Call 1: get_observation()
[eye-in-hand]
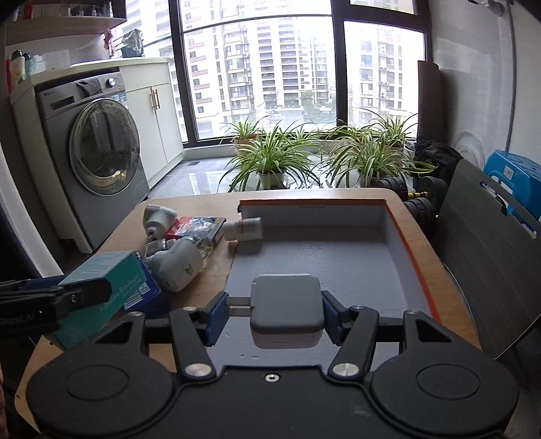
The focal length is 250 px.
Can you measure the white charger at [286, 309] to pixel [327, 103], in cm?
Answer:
183.6 centimeters
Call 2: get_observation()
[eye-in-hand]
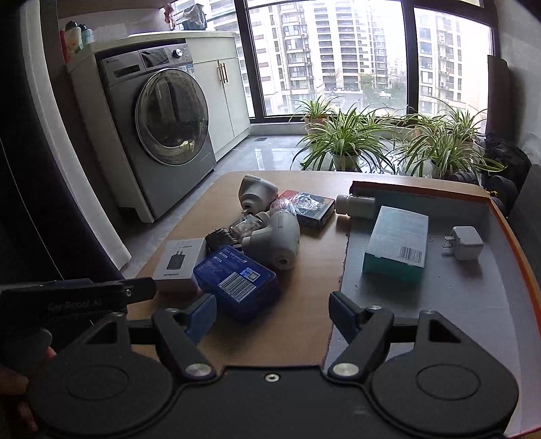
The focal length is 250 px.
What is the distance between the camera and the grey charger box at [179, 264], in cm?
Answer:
29.4 centimeters
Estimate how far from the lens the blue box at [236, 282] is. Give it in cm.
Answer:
25.0 centimeters
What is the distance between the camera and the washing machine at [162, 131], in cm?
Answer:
96.2 centimeters
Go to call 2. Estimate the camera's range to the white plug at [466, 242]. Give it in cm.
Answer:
24.1 centimeters
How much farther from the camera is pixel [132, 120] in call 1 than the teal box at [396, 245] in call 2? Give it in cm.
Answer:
81.0 centimeters
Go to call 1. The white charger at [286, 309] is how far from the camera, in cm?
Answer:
11.3 centimeters
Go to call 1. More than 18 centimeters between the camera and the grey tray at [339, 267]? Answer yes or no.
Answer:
yes
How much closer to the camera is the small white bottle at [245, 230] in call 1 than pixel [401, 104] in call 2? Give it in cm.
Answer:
109.0 centimeters
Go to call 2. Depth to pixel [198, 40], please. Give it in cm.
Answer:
106.3 centimeters
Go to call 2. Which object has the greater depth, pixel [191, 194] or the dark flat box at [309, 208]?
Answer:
pixel [191, 194]
